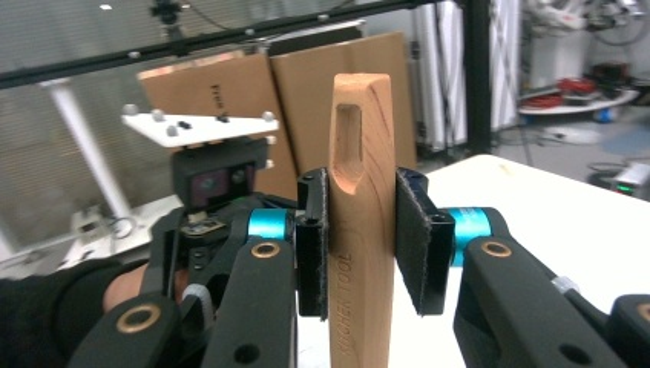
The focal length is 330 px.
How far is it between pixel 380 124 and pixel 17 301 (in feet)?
1.061

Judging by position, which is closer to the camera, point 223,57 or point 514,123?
point 223,57

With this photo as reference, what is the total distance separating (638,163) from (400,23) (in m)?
1.576

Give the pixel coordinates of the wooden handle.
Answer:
[361,190]

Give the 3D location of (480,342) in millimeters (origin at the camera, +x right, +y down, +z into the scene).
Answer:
(32, 32, 68)

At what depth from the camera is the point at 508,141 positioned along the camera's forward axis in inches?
98.14

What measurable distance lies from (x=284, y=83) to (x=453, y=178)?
119.4 centimetres

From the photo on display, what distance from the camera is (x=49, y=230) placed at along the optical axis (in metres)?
2.097

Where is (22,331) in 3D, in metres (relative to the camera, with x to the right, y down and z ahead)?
(-0.223, 0.109, 0.244)

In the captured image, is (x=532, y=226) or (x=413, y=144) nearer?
(x=532, y=226)

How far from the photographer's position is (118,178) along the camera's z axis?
2095 millimetres

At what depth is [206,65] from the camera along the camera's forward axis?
1.541m

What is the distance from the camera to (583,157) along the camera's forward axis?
2.050 m

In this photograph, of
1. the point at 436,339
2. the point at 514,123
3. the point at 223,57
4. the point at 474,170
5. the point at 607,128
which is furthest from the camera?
the point at 514,123

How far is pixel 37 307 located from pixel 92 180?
2.219 metres

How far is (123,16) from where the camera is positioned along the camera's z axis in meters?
1.747

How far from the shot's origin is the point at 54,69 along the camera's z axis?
3.085 feet

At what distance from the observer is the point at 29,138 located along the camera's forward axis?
190.8 cm
